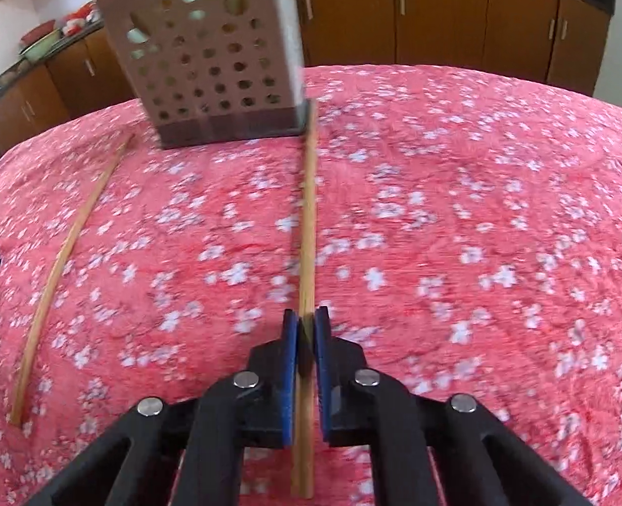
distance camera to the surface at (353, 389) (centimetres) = 8
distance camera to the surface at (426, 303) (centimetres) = 13
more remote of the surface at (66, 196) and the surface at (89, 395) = surface at (66, 196)
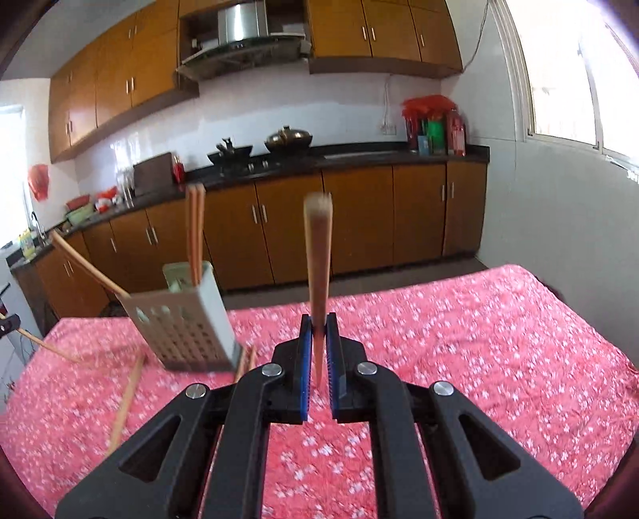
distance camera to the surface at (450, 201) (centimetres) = 147
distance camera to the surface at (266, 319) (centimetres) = 41
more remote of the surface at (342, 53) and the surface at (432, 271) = surface at (432, 271)
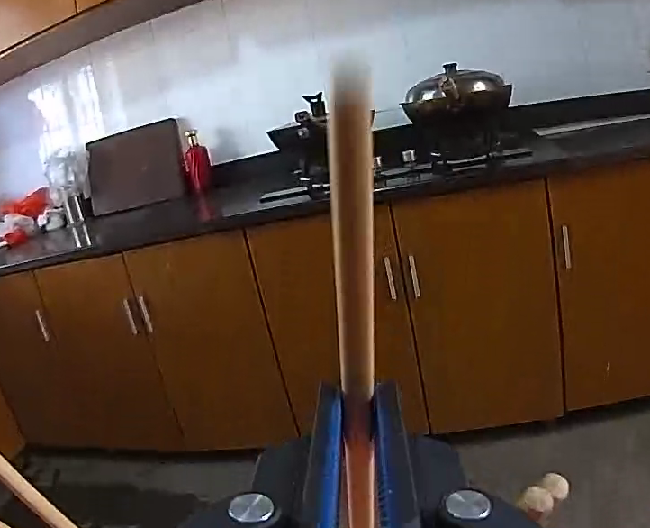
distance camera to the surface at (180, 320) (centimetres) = 156
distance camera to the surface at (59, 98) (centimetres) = 210
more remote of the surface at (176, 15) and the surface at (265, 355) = surface at (176, 15)
